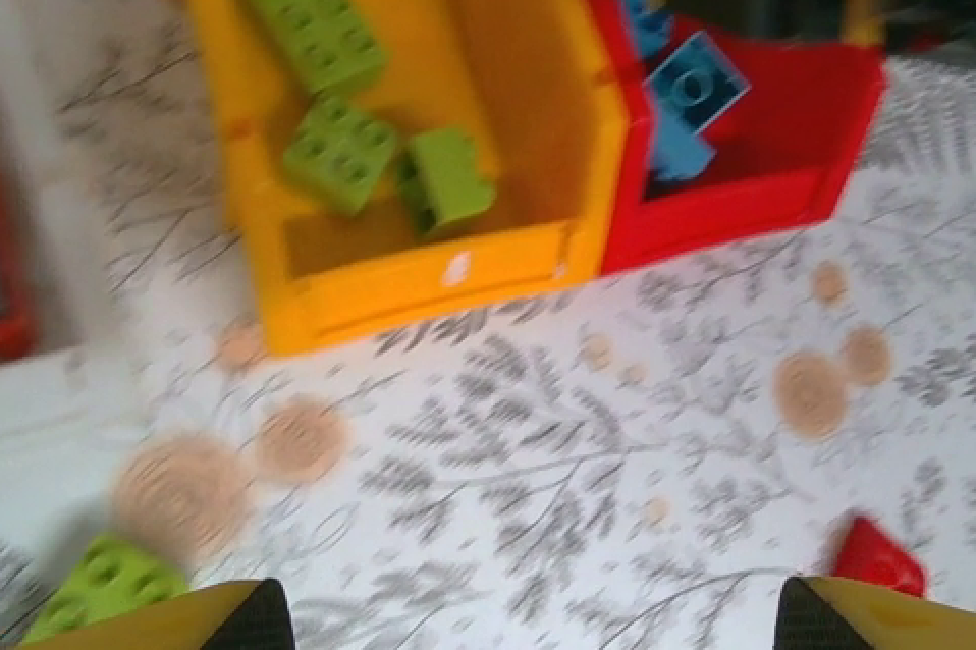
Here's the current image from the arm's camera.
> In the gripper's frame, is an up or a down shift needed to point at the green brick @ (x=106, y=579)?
Move the gripper down.
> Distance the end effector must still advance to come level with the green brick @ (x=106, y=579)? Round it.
Around 10 centimeters to go.
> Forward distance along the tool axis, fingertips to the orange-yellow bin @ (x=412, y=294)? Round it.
Roughly 17 centimeters.
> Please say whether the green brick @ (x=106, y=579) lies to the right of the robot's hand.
No
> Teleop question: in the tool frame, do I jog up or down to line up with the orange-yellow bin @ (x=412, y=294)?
You'd move down.
